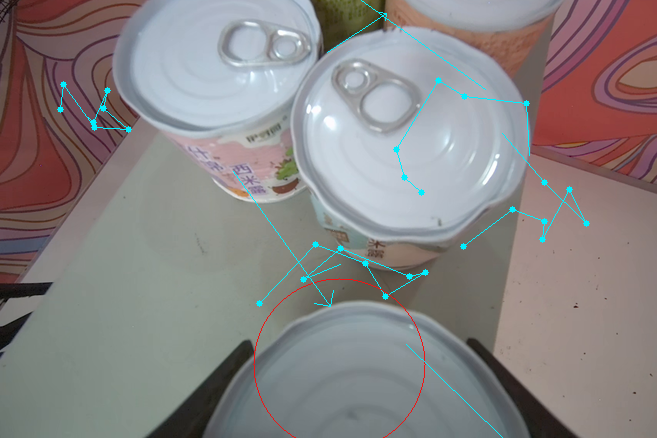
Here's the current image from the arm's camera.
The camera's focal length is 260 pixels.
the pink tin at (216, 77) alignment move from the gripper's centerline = 48 mm to the left, 85 mm up
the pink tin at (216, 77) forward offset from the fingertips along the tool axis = 42 mm
